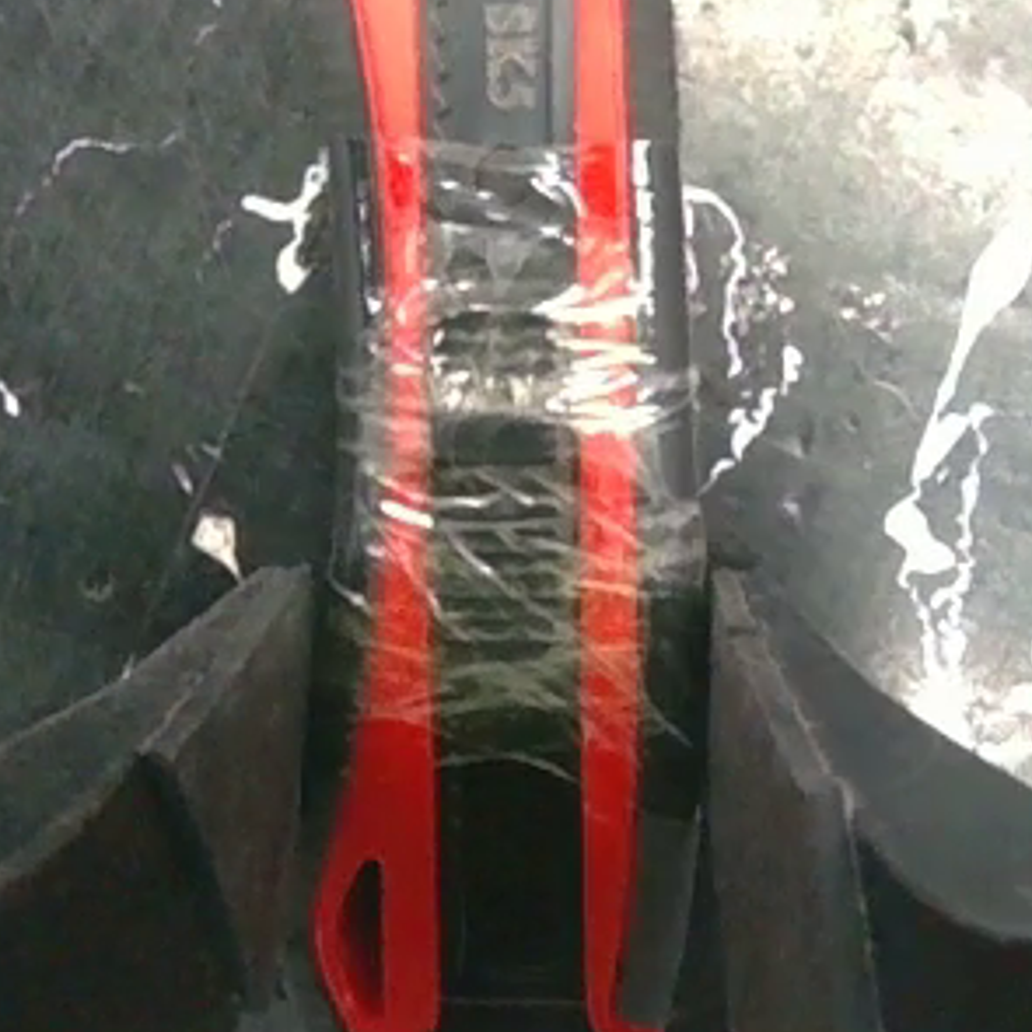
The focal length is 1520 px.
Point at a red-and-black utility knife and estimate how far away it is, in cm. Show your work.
Location: (502, 900)
Opposite edges: (357, 379), (689, 387)
Size in pixels = sqrt((689 - 357)^2 + (387 - 379)^2) = 332 px
True size ≈ 2.9 cm
Distance from the camera = focal length * true size / size in pixels = 1520 * 2.9 / 332 = 13.3 cm
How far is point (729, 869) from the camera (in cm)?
12.9
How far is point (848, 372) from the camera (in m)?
0.150
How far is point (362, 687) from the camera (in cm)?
13.6
